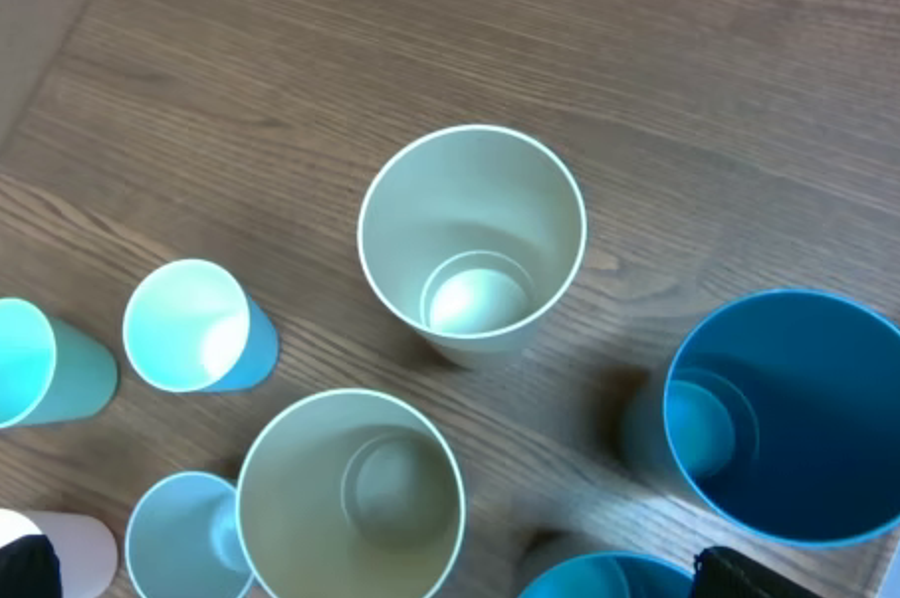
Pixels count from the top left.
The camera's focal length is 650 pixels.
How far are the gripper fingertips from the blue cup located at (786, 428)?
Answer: That's about 28.5 cm.
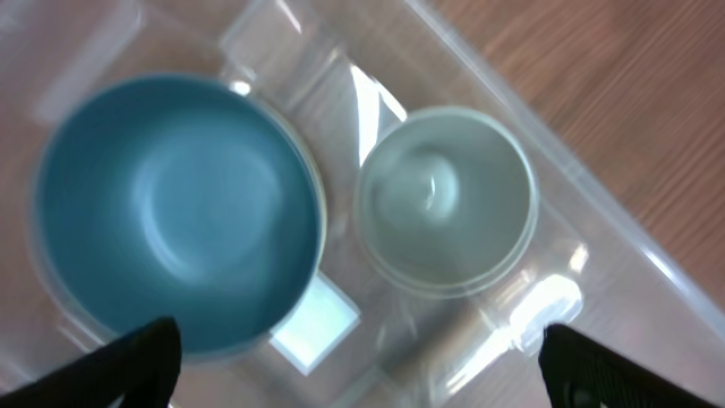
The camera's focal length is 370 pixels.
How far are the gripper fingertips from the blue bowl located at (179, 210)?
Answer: That's about 23.1 cm.
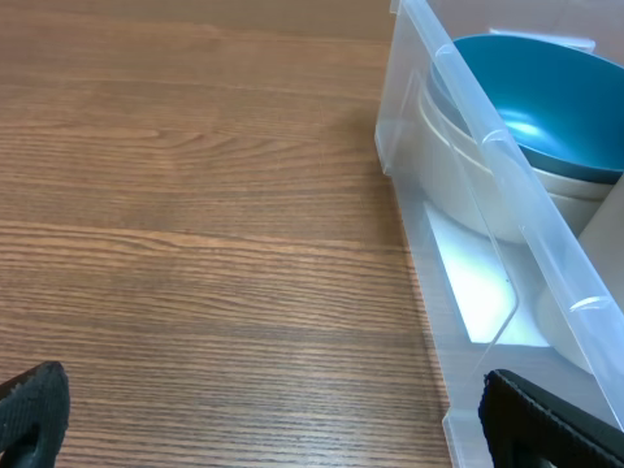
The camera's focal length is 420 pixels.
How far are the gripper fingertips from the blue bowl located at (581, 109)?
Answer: That's about 36.8 cm.
